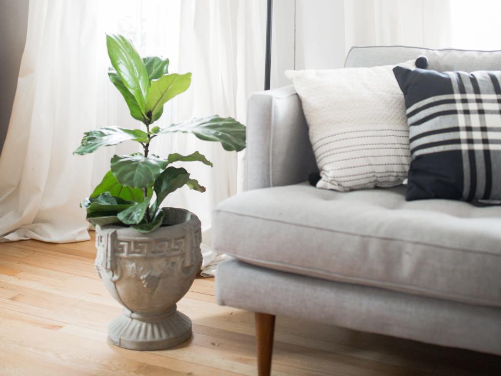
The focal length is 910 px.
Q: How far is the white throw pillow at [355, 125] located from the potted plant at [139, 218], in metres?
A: 0.78
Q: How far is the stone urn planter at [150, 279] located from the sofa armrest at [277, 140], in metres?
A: 0.63
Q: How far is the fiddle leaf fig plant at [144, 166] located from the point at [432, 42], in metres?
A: 1.48
